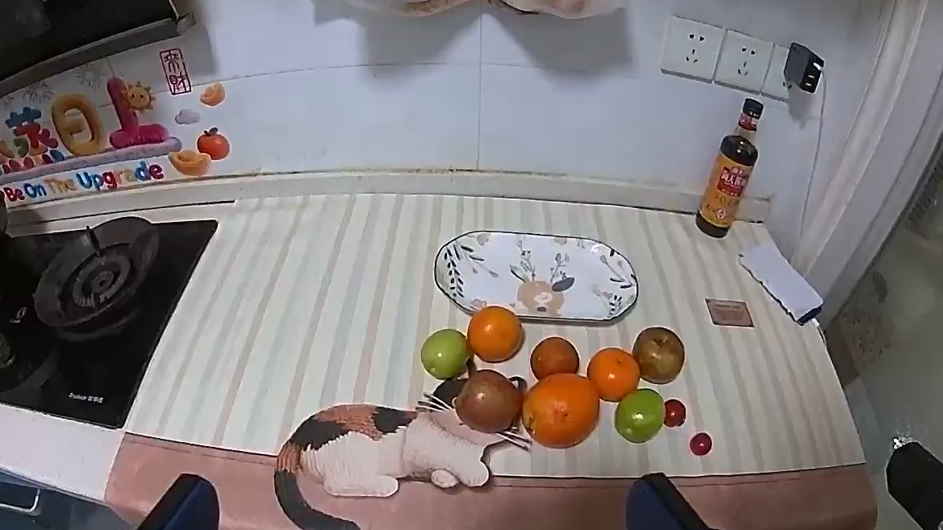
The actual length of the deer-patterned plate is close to 278 millimeters.
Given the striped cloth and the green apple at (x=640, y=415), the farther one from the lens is the striped cloth.
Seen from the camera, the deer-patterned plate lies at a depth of 662 millimeters.
